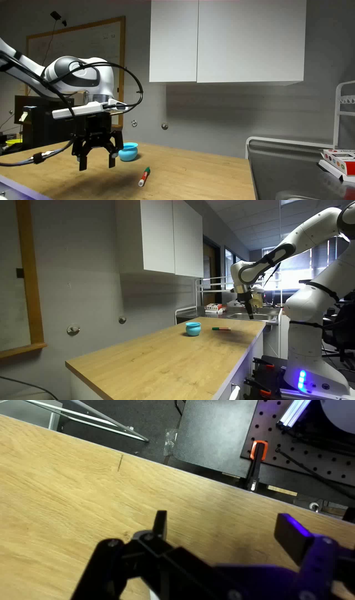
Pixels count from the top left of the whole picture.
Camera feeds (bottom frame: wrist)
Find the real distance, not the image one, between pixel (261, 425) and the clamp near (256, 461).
Roughly 0.076 metres.
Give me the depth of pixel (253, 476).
Roughly 0.398 metres.
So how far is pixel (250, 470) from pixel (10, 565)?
Roughly 0.475 metres.
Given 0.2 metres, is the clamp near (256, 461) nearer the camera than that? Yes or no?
No.
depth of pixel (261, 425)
Roughly 0.410 metres.
